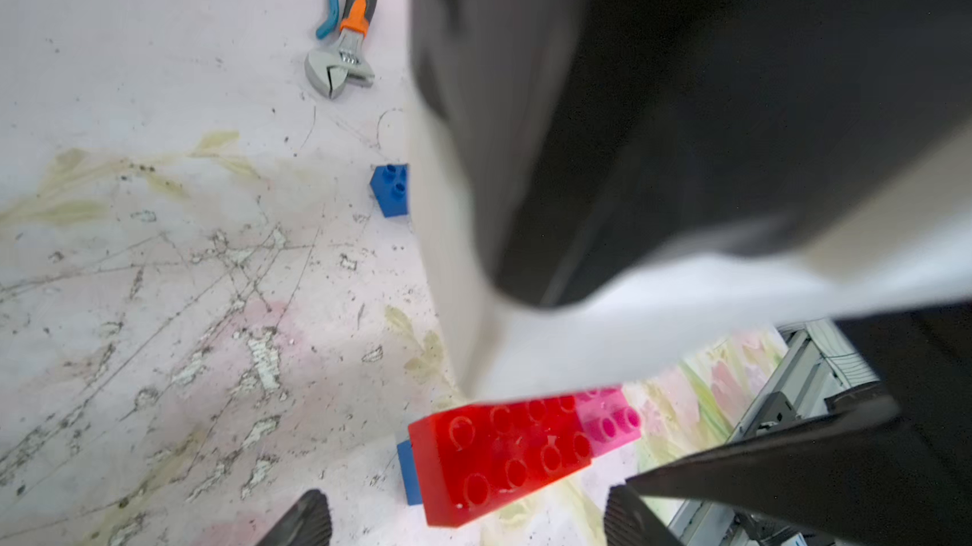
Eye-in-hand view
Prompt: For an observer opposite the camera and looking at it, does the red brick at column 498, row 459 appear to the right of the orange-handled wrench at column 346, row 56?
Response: no

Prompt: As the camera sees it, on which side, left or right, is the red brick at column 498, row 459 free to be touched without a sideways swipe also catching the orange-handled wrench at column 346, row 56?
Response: right

